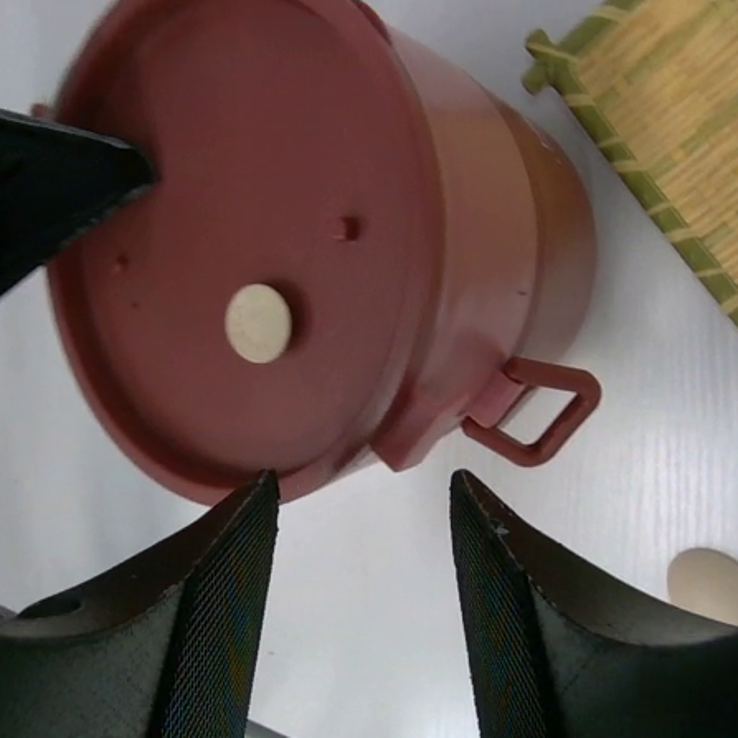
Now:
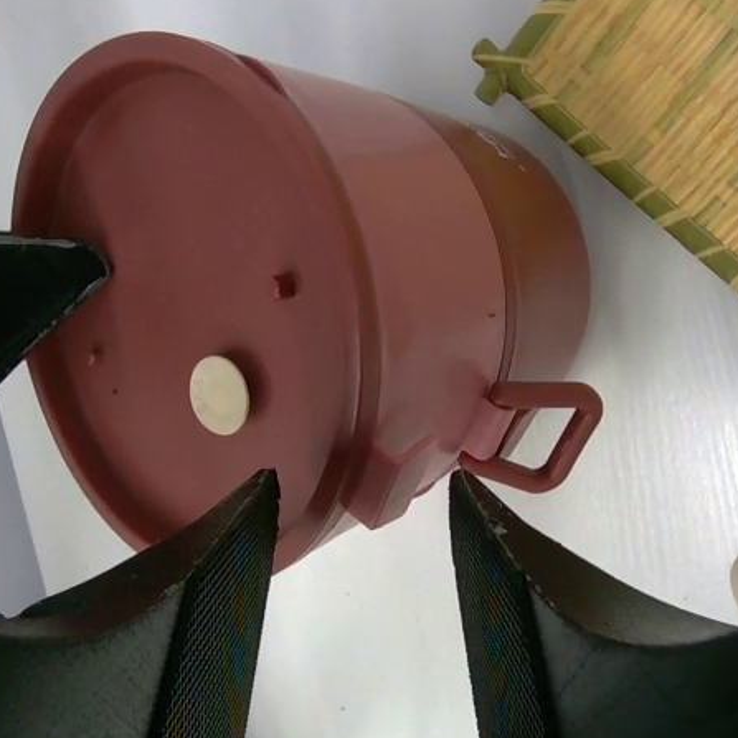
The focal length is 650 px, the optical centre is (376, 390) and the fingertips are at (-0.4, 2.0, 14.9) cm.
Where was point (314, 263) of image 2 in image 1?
[385, 212]
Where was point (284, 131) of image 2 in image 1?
[385, 79]
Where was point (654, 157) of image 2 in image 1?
[675, 175]
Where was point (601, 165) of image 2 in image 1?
[625, 173]
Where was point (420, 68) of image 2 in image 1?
[466, 43]
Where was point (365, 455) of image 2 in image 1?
[404, 403]
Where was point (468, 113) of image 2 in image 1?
[512, 97]
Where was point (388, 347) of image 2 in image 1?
[446, 307]
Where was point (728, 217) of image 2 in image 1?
[732, 243]
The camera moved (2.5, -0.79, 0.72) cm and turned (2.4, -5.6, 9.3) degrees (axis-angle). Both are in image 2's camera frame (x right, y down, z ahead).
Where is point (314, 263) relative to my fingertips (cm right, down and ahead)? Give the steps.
Match in image 1: (385, 212)
Lens distortion: small
Without the rotation = (385, 212) rotated by (-2.4, 5.6, -9.3) degrees = (422, 236)
Disparity in x = 422 - 314 = 108 px
Pixels from centre = 422 - 376 = 46 px
Depth = (focal length * move right - pixels from centre * move ahead) / disparity = (650 * 2.5 - 46 * 0.72) / 108 = (1625 - 33.12) / 108 = 1591.88 / 108 = 14.7 cm
Right of the camera = (x - centre x) * depth / focal length = (314 - 376) * 14.7 / 650 = -1.4 cm
Down from the camera = (y - centre y) * depth / focal length = (263 - 390) * 14.7 / 650 = -2.9 cm
From the fingertips = (right, down, depth) - fingertips = (-1.4, -2.9, 14.7) - (-0.4, 2.0, 14.9) = (-1.0, -4.9, -0.2) cm
Would closing now pinch that exact spot? no
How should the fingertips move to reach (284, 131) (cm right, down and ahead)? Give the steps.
Match in image 1: (385, 79)
Lens distortion: small
Without the rotation = (385, 79) rotated by (-2.4, 5.6, -9.3) degrees = (400, 109)
Disparity in x = 400 - 284 = 116 px
Pixels from centre = 400 - 376 = 24 px
Depth = (focal length * move right - pixels from centre * move ahead) / disparity = (650 * 2.5 - 24 * 0.72) / 116 = (1625 - 17.28) / 116 = 1607.72 / 116 = 13.9 cm
Right of the camera = (x - centre x) * depth / focal length = (284 - 376) * 13.9 / 650 = -2.0 cm
Down from the camera = (y - centre y) * depth / focal length = (131 - 390) * 13.9 / 650 = -5.5 cm
From the fingertips = (right, down, depth) - fingertips = (-2.0, -5.5, 13.9) - (-0.4, 2.0, 14.9) = (-1.6, -7.5, -1.0) cm
Would closing now pinch that exact spot? no
